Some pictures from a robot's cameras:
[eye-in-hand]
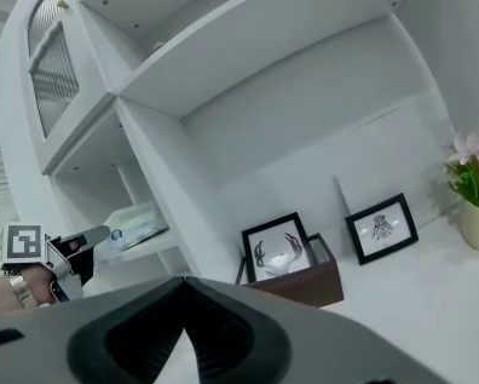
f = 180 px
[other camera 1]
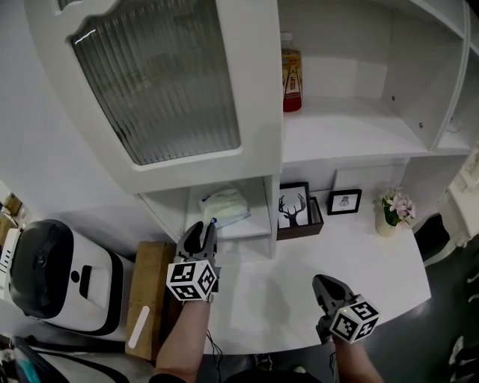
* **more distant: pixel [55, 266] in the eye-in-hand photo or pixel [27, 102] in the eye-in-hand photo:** pixel [27, 102] in the eye-in-hand photo
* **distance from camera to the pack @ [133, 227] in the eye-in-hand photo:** 31.7 cm
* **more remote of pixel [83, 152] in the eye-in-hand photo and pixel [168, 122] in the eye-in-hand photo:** pixel [168, 122] in the eye-in-hand photo
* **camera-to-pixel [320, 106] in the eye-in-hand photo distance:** 41.6 cm
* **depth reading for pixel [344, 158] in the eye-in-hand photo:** 43.0 cm
